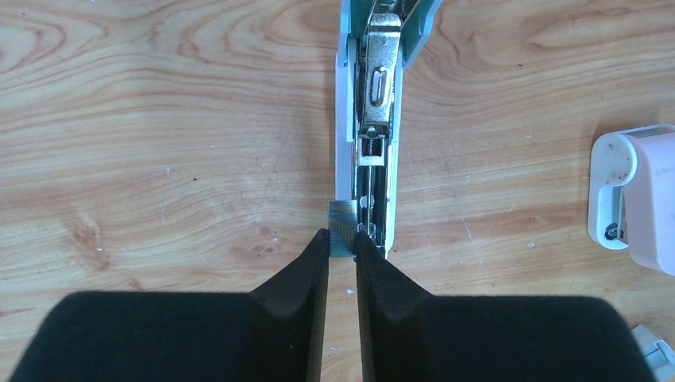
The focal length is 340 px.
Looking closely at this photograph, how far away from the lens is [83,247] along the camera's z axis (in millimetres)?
178

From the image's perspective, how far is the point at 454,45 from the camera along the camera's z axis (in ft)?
0.517

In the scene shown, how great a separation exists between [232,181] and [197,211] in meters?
0.024

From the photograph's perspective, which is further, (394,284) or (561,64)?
(561,64)

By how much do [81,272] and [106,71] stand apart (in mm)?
107

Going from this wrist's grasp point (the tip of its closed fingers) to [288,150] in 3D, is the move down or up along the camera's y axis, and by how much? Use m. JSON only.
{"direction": "up", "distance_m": 0.040}

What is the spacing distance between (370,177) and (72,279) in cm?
17.0

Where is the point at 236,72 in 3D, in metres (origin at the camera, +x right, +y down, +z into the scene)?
(-0.049, -0.056, 0.157)

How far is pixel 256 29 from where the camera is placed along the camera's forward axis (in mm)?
152

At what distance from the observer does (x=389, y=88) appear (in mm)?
132

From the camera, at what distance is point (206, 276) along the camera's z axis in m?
0.186

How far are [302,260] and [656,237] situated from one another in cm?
15.6

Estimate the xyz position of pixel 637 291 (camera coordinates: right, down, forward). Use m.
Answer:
(0.175, 0.058, 0.202)

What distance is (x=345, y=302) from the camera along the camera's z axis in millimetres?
195

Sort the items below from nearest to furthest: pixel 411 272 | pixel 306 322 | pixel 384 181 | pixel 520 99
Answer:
pixel 306 322
pixel 384 181
pixel 520 99
pixel 411 272

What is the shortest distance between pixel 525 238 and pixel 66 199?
0.789 ft

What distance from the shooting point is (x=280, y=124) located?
0.539 feet

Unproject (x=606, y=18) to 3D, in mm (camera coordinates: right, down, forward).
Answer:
(121, -81, 157)

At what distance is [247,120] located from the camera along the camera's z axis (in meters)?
0.163

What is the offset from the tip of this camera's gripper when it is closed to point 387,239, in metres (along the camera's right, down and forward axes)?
(0.020, 0.002, 0.003)

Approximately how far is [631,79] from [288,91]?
166 mm

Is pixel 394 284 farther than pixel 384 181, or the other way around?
pixel 384 181

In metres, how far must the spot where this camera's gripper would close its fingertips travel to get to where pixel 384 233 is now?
0.018

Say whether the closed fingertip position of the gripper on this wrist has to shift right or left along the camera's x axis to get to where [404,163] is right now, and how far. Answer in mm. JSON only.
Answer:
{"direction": "right", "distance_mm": 31}

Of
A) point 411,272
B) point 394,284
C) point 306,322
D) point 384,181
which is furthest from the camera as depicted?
point 411,272

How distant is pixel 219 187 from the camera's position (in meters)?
0.172

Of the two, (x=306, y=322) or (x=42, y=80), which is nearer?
(x=306, y=322)
